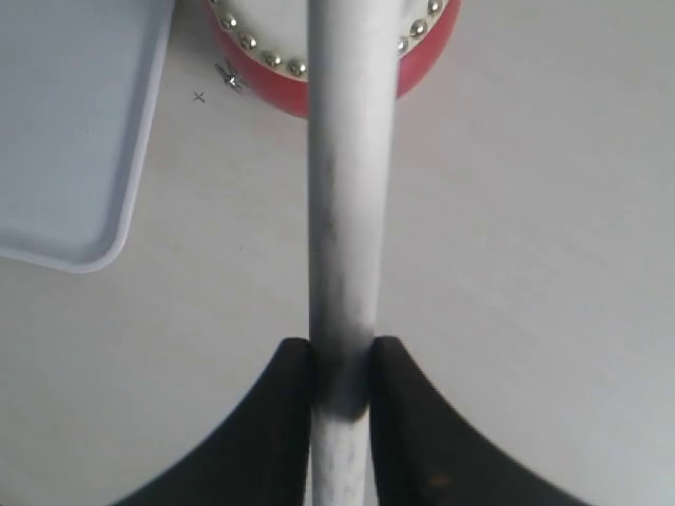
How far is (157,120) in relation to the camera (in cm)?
34.8

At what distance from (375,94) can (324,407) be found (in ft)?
0.22

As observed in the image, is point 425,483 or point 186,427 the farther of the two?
point 186,427

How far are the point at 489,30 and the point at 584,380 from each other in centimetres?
23.3

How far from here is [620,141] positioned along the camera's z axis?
333mm

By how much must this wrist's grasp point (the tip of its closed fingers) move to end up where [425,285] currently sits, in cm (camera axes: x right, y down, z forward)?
(5.8, 0.1, 22.3)

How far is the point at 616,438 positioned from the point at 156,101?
372mm

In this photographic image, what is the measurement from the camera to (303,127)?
1.129 ft

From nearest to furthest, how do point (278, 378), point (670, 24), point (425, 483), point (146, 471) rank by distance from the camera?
point (425, 483)
point (278, 378)
point (670, 24)
point (146, 471)

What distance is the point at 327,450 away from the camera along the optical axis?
0.12 m

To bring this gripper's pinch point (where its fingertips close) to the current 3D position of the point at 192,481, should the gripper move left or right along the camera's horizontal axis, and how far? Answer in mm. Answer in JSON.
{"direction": "left", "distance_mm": 19}

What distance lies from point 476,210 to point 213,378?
8.20 inches

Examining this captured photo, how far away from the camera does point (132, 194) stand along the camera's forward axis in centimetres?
34.5

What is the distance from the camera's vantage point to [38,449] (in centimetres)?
36.1

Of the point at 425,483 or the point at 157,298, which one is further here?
the point at 157,298

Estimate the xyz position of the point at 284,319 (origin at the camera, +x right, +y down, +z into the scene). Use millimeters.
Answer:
(-34, 59, 349)

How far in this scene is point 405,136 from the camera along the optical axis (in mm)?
340

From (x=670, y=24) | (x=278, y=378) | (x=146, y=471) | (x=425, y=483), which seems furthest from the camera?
(x=146, y=471)

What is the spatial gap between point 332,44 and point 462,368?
299 mm

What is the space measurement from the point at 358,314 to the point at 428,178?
24.8 cm

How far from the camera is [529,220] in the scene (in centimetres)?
33.8

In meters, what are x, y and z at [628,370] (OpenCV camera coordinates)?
(0.188, 0.089, 0.337)

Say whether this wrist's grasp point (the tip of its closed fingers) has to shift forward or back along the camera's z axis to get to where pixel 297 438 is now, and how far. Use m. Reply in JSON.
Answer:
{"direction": "back", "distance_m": 0.032}

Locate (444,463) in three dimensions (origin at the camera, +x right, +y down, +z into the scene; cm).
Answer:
(1.5, 3.1, 7.0)

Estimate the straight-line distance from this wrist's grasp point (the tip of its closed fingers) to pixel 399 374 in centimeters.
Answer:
2.7

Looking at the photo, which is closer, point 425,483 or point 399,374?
point 425,483

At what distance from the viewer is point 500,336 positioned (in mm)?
341
